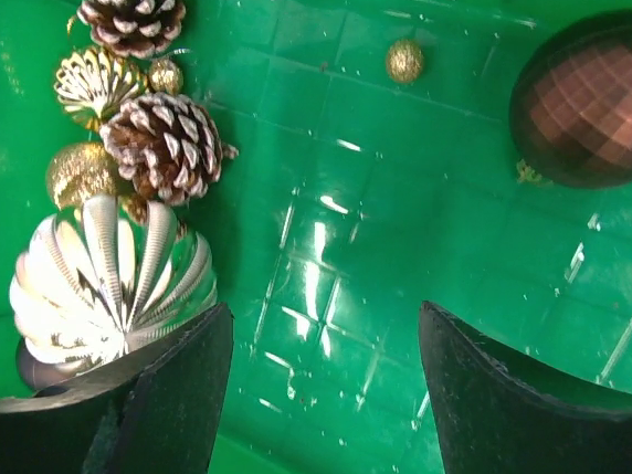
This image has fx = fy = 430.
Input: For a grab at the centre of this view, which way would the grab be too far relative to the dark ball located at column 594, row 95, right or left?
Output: left
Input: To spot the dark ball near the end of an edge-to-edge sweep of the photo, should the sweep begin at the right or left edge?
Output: left
